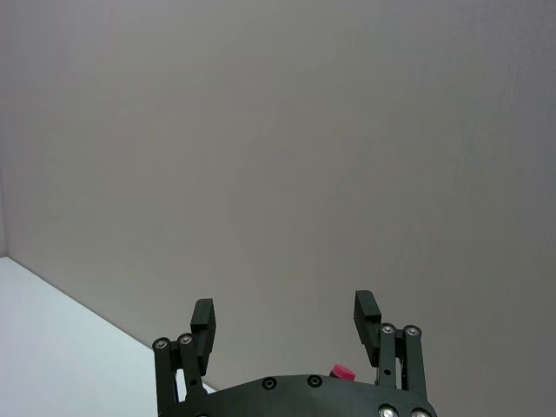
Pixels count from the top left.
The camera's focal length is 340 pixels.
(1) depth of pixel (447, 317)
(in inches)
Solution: 9.2 in
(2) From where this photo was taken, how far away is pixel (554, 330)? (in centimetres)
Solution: 20.0 cm
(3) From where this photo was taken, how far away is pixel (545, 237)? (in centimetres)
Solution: 19.6 cm
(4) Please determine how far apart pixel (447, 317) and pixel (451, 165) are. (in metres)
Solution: 0.104 m
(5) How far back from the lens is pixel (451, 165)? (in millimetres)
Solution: 219 mm
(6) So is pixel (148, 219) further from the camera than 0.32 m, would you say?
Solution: yes
